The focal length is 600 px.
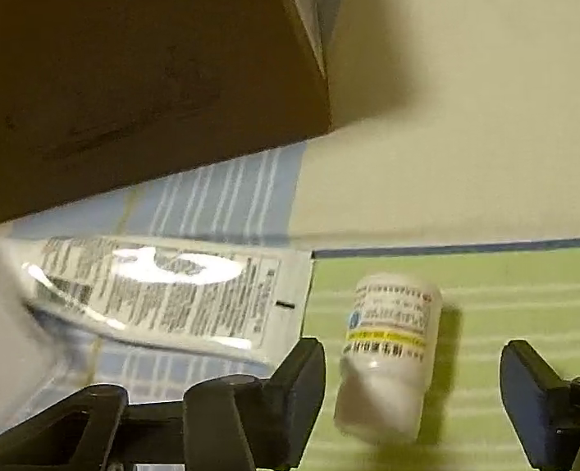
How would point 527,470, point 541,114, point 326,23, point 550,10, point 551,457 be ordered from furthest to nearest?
point 326,23
point 550,10
point 541,114
point 527,470
point 551,457

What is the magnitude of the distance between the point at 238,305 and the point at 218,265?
0.018m

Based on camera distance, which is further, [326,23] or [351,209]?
[326,23]

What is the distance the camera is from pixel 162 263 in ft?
0.758

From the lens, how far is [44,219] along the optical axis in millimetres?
275

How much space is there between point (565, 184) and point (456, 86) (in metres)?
0.063

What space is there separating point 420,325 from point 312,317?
47 mm

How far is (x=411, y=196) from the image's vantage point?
0.218 metres

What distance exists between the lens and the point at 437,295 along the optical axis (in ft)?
0.599

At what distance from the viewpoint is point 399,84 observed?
0.805ft

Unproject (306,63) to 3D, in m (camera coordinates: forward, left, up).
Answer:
(0.211, -0.005, 0.060)

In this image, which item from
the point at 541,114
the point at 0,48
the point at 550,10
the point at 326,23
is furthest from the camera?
the point at 326,23

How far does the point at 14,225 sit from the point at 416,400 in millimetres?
212

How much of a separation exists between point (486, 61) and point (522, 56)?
0.015m

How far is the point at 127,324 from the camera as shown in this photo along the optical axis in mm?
223

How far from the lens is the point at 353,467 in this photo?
179mm

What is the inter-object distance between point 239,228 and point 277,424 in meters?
0.135

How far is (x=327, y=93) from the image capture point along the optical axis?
24.3 centimetres

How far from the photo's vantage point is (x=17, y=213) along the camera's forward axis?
0.279 meters

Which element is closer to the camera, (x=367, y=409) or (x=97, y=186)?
(x=367, y=409)

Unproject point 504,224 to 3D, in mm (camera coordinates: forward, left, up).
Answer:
(201, -73, 4)

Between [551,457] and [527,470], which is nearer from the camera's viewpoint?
[551,457]

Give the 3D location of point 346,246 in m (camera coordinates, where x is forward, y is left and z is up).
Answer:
(0.217, -0.020, -0.004)
